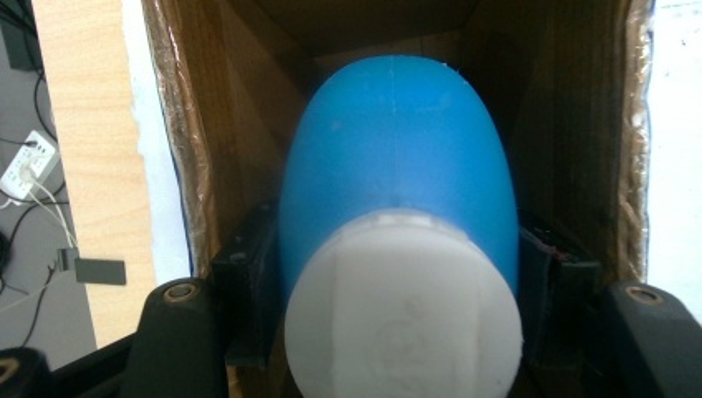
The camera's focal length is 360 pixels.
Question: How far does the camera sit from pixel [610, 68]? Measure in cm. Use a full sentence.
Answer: Pixel [610, 68] has a depth from the camera of 7.6 centimetres.

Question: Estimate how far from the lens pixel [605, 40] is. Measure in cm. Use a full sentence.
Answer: The estimated depth of pixel [605, 40] from the camera is 7.7 centimetres.

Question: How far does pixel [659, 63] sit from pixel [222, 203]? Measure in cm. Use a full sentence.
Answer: The distance from pixel [222, 203] to pixel [659, 63] is 31.6 centimetres.

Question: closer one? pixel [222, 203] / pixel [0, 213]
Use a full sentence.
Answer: When pixel [222, 203] and pixel [0, 213] are compared by distance to the camera, the closer is pixel [222, 203].

